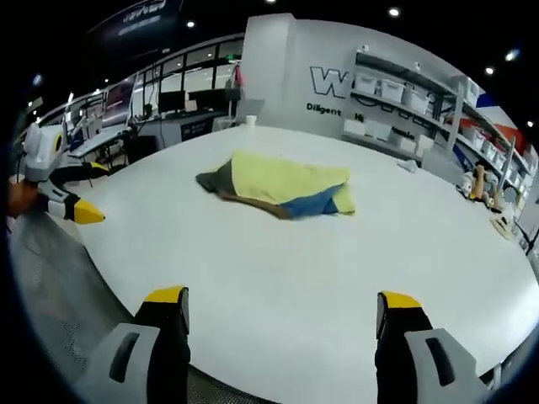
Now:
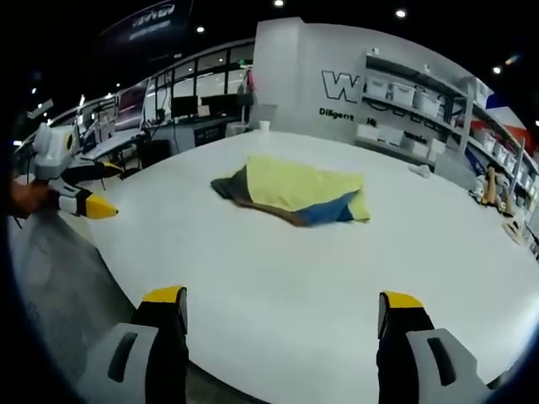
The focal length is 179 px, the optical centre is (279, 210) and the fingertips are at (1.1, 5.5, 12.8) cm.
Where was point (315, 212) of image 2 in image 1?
[299, 205]
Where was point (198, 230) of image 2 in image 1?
[183, 224]
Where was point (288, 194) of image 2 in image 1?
[273, 187]
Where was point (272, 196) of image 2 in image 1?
[257, 190]
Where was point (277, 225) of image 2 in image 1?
[262, 218]
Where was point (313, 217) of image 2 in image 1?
[298, 210]
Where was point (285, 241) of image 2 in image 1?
[271, 236]
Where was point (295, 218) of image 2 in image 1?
[279, 211]
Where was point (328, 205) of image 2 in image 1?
[312, 198]
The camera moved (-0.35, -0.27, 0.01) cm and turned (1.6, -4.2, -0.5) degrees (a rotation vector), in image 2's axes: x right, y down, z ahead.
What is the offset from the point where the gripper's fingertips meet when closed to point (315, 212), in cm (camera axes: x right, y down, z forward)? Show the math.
Same point in image 1: (299, 205)
Lens distortion: small
With the camera's turn undone = (299, 205) rotated by (-1.6, 4.2, 0.5) degrees = (312, 210)
Parallax in x = 312 - 315 = -3 px, too small to triangulate
Estimated depth ≈ 32.1 cm
Right of the camera = (x - centre x) · depth / focal length = (315 - 279) · 32.1 / 179 = 6.5 cm
Down from the camera = (y - centre y) · depth / focal length = (212 - 210) · 32.1 / 179 = 0.4 cm
Offset = (right, down, depth) - fingertips = (6.5, 0.4, 32.1) - (1.1, 5.5, 12.8) = (5.4, -5.1, 19.3) cm
Between the fingers? no
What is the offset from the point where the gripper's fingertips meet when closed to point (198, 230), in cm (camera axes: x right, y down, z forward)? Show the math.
Same point in image 1: (183, 224)
Lens distortion: small
With the camera's turn undone = (183, 224) rotated by (-1.6, 4.2, 0.5) degrees = (199, 228)
Parallax in y = 228 - 230 = -2 px, too small to triangulate
Estimated depth ≈ 27.5 cm
Right of the camera ≈ -13.6 cm
Down from the camera ≈ 3.4 cm
Offset = (right, down, depth) - fingertips = (-13.6, 3.4, 27.5) - (1.1, 5.5, 12.8) = (-14.7, -2.1, 14.7) cm
Between the fingers? no
